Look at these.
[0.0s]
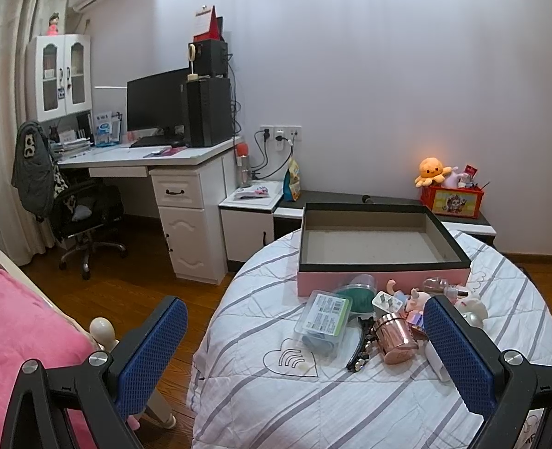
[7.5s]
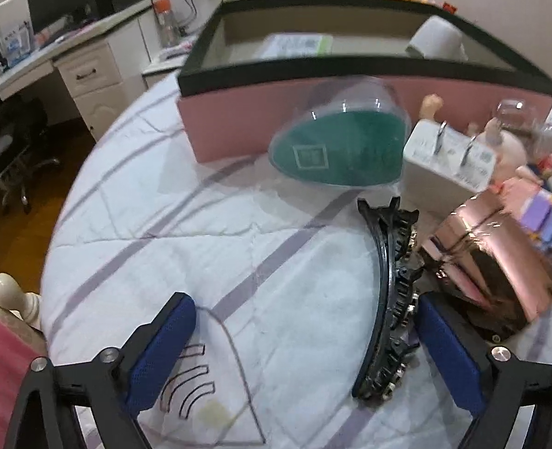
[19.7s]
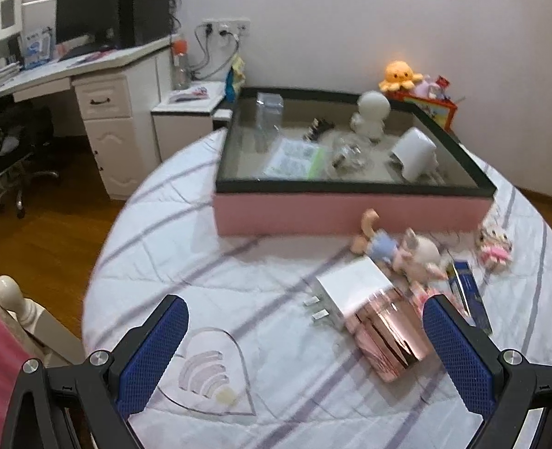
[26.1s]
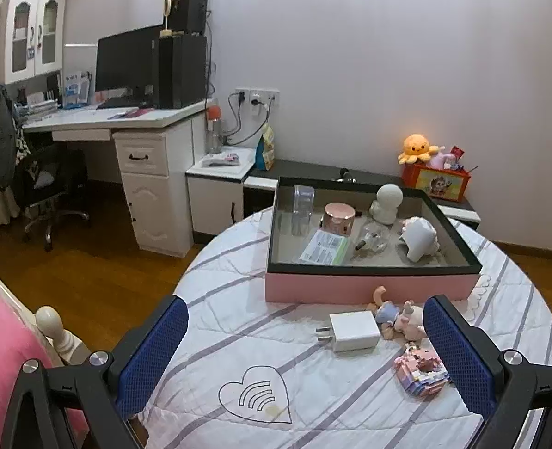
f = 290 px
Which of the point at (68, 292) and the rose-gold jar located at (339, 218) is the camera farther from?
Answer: point at (68, 292)
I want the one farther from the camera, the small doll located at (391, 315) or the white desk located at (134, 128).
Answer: white desk
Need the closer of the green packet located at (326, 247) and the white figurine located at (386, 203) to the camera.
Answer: green packet
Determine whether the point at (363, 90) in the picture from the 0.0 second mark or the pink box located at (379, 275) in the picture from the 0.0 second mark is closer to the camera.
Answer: pink box located at (379, 275) in the picture from the 0.0 second mark
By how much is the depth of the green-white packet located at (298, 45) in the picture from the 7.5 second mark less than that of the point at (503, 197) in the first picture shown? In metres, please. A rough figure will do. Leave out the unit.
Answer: 1.2
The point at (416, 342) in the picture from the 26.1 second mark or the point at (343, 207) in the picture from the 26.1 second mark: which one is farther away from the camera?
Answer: point at (343, 207) in the picture from the 26.1 second mark
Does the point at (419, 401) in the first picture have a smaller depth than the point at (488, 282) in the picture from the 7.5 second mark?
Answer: no
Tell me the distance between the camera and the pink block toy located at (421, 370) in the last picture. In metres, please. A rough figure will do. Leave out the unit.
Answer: 0.2
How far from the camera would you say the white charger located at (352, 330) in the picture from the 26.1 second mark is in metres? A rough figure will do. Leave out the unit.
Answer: 0.3
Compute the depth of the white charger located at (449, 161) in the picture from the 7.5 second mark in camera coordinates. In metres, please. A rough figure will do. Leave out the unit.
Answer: 0.1
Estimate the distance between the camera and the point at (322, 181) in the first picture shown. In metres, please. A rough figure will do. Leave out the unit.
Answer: 1.7
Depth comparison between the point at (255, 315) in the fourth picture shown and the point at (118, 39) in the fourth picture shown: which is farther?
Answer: point at (118, 39) in the fourth picture shown
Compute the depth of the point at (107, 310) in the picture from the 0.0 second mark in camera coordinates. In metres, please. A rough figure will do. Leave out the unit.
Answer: 1.3
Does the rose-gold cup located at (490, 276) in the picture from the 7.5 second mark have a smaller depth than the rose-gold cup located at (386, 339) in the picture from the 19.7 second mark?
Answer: yes
